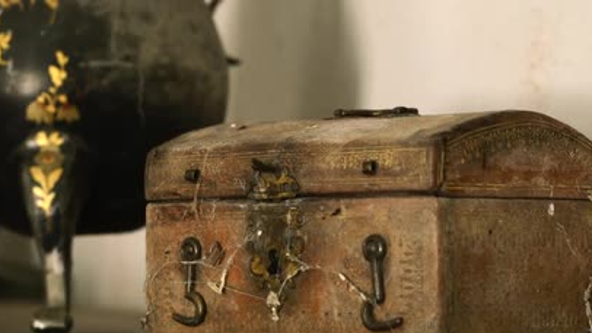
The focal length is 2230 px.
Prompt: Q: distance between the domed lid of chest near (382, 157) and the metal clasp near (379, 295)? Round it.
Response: Approximately 0.1 m.

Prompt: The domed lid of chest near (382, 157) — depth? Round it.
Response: Approximately 1.5 m.

